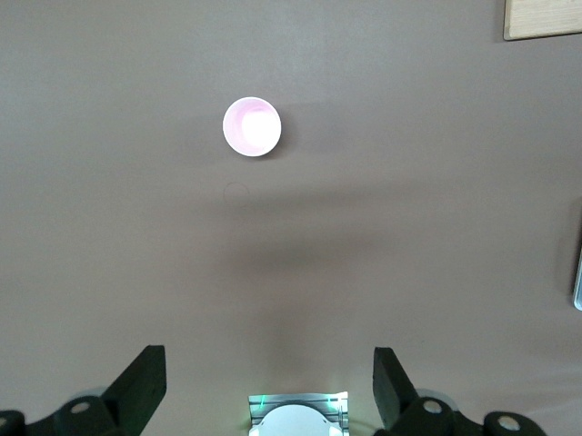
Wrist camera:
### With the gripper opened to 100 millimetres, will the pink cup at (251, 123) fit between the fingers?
Yes

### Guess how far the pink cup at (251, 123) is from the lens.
Approximately 51.8 centimetres

